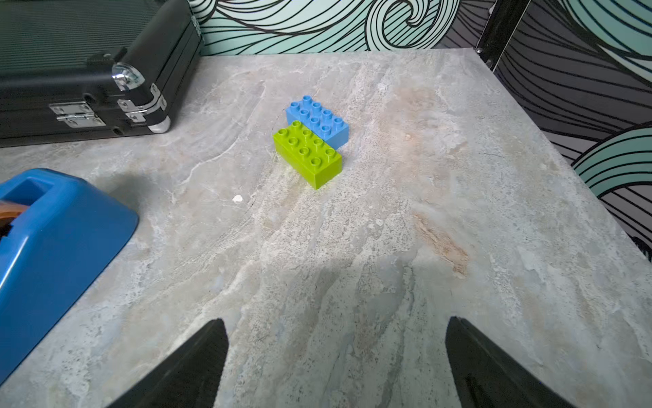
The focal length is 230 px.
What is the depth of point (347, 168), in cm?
23.2
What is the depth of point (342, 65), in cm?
35.0
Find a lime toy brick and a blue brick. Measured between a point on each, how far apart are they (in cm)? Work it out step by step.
Lime toy brick: at (311, 156), depth ≈ 21.3 cm
Blue brick: at (306, 111), depth ≈ 24.5 cm
Difference in the image plane ≈ 5.2 cm
Depth difference = 24.5 − 21.3 = 3.2 cm
Distance = √(difference in the image plane² + depth difference²) = √(5.2² + 3.2²) = 6.1 cm
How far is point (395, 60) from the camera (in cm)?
35.9
